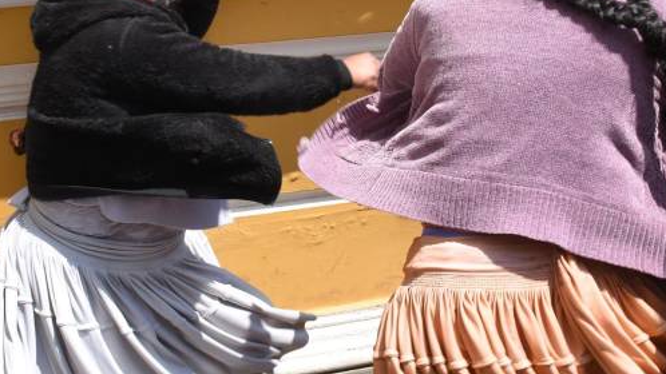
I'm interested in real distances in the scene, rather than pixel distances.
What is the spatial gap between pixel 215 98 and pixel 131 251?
0.53 meters

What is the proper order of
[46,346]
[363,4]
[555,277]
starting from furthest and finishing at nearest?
1. [363,4]
2. [46,346]
3. [555,277]

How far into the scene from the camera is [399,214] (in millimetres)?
2569

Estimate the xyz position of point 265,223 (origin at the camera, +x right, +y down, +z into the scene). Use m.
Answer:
(-0.21, 0.11, 3.74)

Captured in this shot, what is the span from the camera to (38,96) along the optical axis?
2963 mm

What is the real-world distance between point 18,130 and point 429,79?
4.56ft

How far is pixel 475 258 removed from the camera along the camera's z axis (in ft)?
8.38

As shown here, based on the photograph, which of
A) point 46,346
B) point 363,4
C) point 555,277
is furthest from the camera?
point 363,4

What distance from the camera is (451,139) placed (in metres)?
2.51

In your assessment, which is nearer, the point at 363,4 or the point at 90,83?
the point at 90,83

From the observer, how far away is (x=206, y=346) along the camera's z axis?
10.2ft

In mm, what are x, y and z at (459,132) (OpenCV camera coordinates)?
(258, -111, 2502)

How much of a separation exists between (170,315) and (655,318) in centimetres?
122

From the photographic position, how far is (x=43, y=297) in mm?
3019

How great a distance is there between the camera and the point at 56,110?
291 centimetres

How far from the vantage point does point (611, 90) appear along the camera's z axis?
8.00 ft

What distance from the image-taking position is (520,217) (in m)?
2.46

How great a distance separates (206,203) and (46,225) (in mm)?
398

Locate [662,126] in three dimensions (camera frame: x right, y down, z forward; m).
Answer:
(0.69, -0.13, 2.56)

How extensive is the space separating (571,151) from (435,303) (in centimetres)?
43

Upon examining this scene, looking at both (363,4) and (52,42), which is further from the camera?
(363,4)

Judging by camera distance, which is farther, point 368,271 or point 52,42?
point 368,271

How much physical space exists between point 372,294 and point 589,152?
1.56 meters
